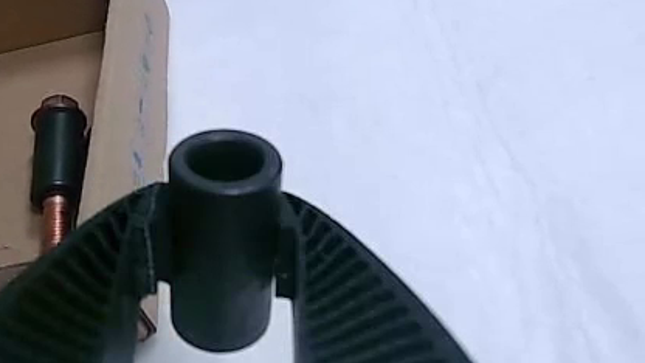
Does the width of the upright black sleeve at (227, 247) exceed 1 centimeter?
yes
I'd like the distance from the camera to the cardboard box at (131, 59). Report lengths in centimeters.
23.1 centimeters
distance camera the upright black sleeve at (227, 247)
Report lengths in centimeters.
12.0 centimeters
